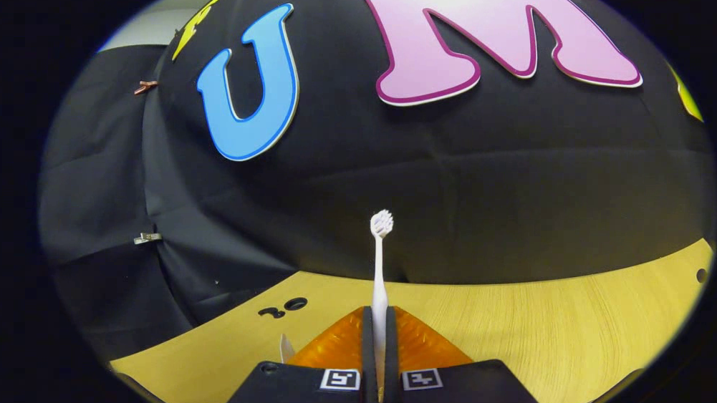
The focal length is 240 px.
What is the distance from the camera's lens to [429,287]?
14.98 inches

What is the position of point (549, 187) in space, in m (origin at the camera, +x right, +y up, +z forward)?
(0.228, 0.022, 0.207)

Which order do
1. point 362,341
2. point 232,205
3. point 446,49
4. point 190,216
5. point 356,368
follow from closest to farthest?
1. point 356,368
2. point 362,341
3. point 446,49
4. point 232,205
5. point 190,216

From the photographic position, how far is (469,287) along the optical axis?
13.37 inches

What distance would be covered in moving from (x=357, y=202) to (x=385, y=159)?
0.094m

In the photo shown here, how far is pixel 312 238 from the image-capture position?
456mm

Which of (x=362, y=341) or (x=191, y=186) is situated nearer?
(x=362, y=341)

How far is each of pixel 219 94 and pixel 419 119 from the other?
399mm

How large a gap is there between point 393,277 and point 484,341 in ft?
0.754

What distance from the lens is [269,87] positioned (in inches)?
12.11

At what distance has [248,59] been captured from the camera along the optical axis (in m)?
0.304

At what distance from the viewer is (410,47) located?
0.670ft

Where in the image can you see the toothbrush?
(379, 266)

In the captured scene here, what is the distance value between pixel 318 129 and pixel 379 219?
196 millimetres

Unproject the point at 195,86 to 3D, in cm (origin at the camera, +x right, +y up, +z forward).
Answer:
(-40.5, 32.4, 39.1)

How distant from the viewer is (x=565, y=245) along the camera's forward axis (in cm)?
22.1

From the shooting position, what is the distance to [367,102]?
264mm

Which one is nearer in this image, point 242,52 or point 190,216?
point 242,52
